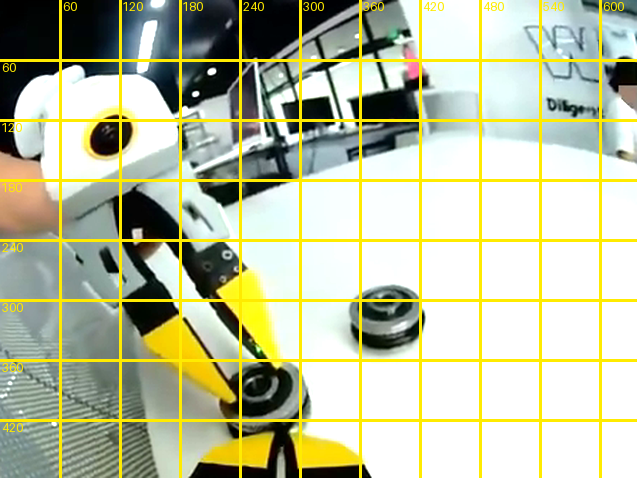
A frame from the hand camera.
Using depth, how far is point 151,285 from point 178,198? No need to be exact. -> 4 cm
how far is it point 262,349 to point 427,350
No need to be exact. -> 9 cm
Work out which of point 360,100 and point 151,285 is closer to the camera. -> point 151,285
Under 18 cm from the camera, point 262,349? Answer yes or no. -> yes
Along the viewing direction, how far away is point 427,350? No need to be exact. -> 15 cm
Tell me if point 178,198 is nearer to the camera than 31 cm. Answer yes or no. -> yes
